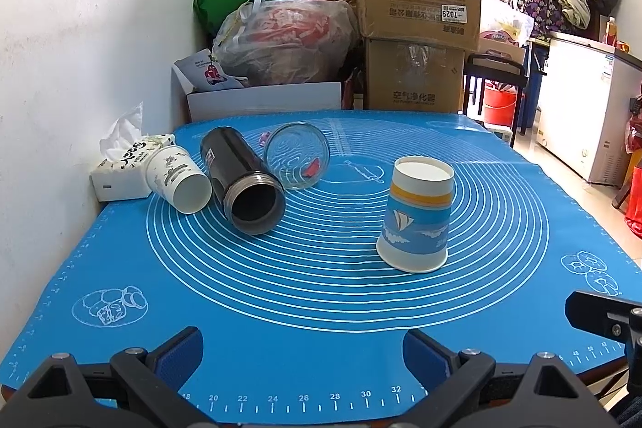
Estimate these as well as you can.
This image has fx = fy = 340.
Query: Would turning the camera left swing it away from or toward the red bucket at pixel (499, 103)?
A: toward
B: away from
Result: B: away from
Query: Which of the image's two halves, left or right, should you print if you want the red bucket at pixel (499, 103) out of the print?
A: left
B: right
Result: A: left
